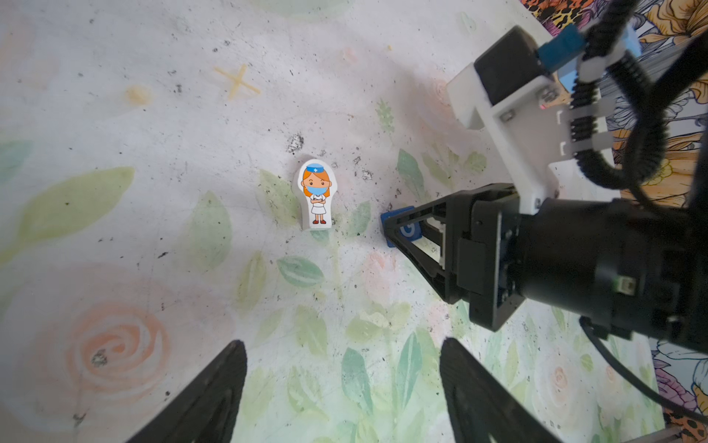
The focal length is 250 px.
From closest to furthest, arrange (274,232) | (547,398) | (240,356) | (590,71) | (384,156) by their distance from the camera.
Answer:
(240,356)
(590,71)
(274,232)
(384,156)
(547,398)

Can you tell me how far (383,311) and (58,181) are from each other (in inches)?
8.71

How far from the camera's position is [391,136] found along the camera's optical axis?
0.834 ft

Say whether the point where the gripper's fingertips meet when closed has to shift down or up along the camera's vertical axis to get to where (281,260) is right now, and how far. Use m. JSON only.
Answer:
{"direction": "up", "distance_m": 0.019}

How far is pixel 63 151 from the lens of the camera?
0.444 feet

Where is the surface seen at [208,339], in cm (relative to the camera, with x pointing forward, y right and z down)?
(15.0, -8.2, 7.1)

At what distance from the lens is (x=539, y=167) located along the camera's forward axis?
14.3cm

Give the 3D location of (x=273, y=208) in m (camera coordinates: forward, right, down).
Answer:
(0.183, -0.053, -0.004)

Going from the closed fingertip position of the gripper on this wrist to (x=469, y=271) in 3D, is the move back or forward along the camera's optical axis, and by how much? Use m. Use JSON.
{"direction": "forward", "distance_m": 0.041}

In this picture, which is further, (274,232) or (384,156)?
(384,156)

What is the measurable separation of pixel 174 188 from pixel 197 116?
50 millimetres

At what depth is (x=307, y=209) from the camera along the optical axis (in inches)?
7.11

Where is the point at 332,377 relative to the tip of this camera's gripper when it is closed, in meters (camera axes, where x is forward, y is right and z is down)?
(0.086, -0.009, 0.060)

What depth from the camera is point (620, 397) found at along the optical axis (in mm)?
379

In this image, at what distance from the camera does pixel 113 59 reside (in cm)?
15.4

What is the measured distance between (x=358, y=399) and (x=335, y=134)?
7.87 inches

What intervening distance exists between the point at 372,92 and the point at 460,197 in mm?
158

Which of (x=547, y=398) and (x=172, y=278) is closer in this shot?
(x=172, y=278)

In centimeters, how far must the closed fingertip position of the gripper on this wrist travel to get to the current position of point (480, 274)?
8.3

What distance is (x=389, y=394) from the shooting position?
0.199m

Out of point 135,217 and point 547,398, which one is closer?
point 135,217

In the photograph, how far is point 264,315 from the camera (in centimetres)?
16.7

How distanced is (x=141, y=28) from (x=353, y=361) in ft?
0.864

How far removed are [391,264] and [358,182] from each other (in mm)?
74

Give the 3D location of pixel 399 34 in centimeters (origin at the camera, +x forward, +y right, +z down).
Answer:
(29.3, 6.4, -19.7)

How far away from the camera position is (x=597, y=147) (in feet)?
0.404

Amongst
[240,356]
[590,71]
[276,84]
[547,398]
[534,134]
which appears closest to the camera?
[240,356]
